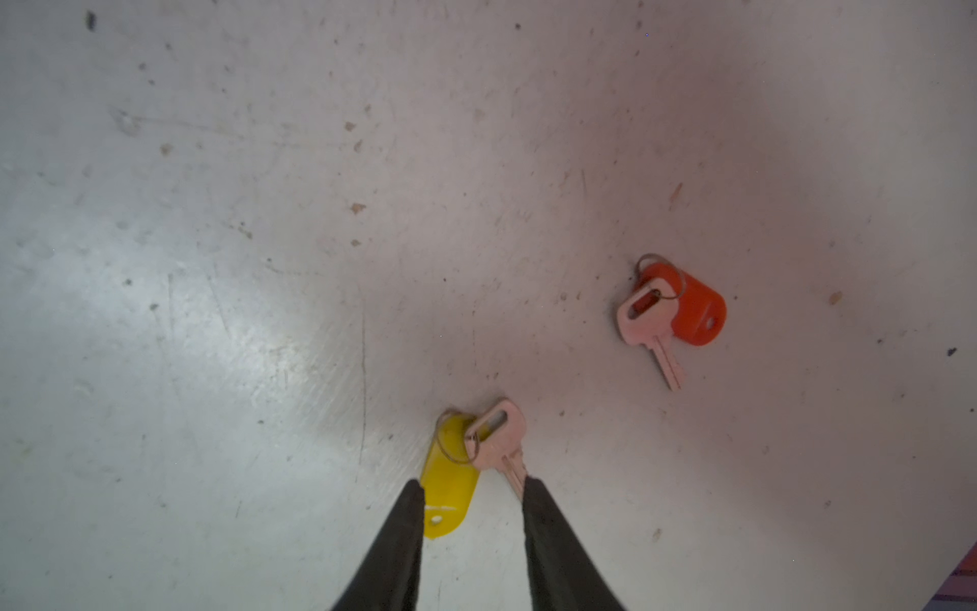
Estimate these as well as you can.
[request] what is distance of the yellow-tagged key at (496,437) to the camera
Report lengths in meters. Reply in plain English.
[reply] Seen from the camera, the yellow-tagged key at (496,437) lies at a depth of 0.129 meters.
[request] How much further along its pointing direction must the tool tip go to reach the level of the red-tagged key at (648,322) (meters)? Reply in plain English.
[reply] Projected onto the approach axis, the distance from the fingertips to the red-tagged key at (648,322) comes to 0.054 meters.
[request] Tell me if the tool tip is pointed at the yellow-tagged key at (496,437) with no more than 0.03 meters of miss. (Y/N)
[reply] Y.
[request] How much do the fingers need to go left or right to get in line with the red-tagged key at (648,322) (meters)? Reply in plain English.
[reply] For the fingers to line up with the red-tagged key at (648,322), the hand should shift 0.072 meters right.
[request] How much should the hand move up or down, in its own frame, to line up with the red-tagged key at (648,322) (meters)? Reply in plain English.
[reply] To bring the jaws onto the red-tagged key at (648,322) vertically in the wrist view, the gripper should travel 0.022 meters up.
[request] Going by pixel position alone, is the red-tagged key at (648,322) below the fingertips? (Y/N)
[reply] N.
